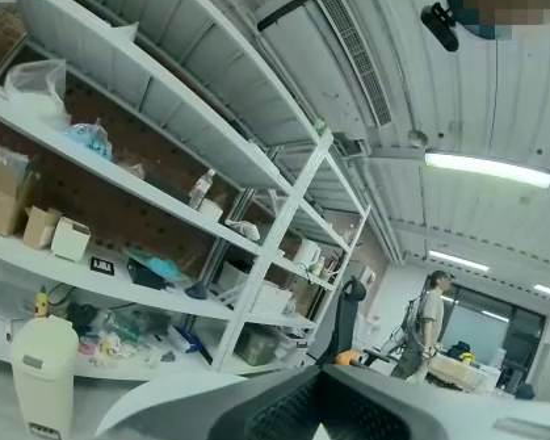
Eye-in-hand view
Is the camera more than 20ft away from point (x=365, y=258)?
Answer: No.
From this vantage point, how far off is point (x=399, y=100)? I need it in feet.
Answer: Roughly 5.2ft.
From where this photo was taken, how far away is point (x=448, y=198)? I need it in feet.
Answer: Roughly 6.9ft.
Point (x=470, y=217): more than 20ft from the lens or not?
Answer: No.
Is point (x=180, y=150) out past 2ft from the camera?
Answer: Yes.
Could you estimate how far point (x=278, y=359) is from the camera? I need it in feet.
Answer: Roughly 4.4ft.
